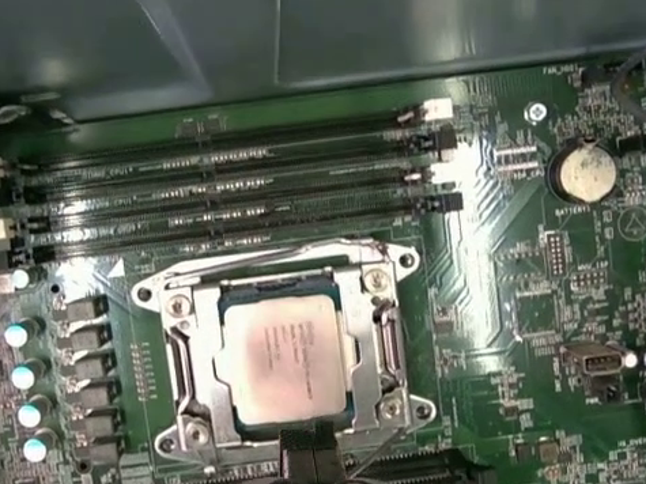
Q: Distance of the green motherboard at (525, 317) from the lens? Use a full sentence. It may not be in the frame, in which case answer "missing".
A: The green motherboard at (525, 317) appears at a camera distance of 20.3 centimetres.
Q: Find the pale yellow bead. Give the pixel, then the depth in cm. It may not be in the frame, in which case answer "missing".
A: missing
